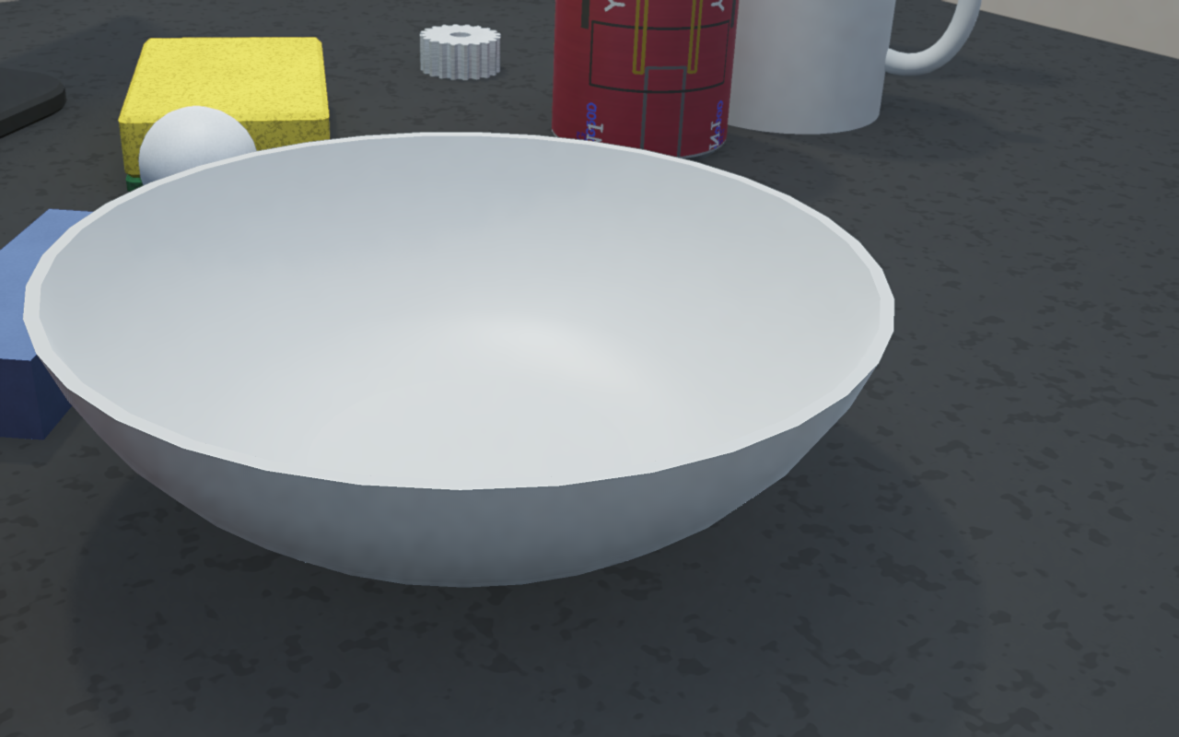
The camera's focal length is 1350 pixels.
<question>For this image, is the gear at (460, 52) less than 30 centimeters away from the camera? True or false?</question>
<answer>False</answer>
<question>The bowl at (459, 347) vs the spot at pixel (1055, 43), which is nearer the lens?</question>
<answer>The bowl at (459, 347)</answer>
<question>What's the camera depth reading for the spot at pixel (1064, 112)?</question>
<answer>About 63.9 centimeters</answer>
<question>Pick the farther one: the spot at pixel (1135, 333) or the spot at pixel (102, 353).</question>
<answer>The spot at pixel (1135, 333)</answer>
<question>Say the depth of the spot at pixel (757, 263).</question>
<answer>About 36.0 centimeters</answer>
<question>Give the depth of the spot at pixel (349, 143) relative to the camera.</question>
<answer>About 38.4 centimeters</answer>
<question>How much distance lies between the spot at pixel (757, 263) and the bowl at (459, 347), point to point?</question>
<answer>About 8.7 centimeters</answer>
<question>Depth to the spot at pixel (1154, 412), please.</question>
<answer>About 37.9 centimeters</answer>
